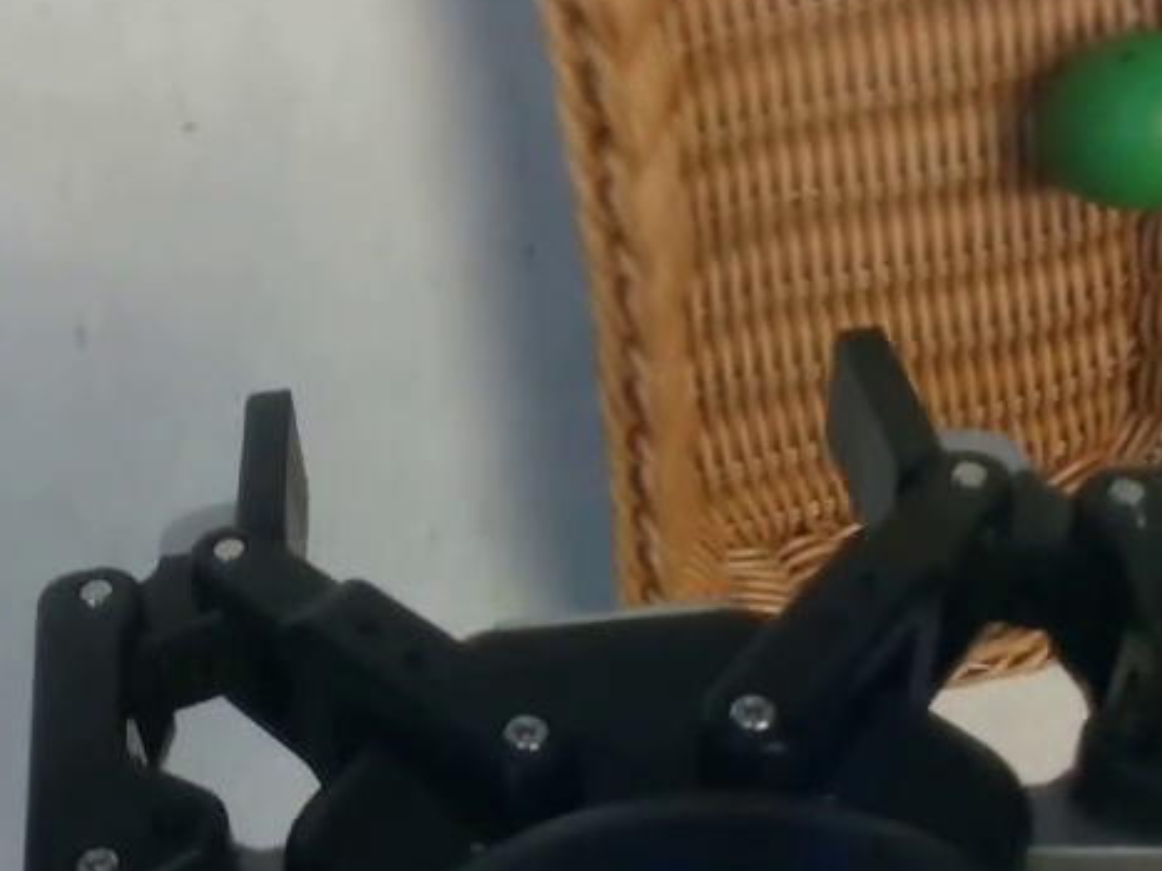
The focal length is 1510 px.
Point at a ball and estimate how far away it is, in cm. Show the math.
Location: (1106, 120)
Opposite edges: (1092, 43), (1092, 200)
Size in the image = 200 - 43 = 157 px
Physical size ~ 3.7 cm
Depth = focal length * physical size / size in the image = 1510 * 3.7 / 157 = 35.6 cm
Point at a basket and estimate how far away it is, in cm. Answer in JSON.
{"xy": [745, 282], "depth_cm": 41.4}
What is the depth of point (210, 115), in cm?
39.0
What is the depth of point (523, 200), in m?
0.41
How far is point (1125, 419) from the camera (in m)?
0.45
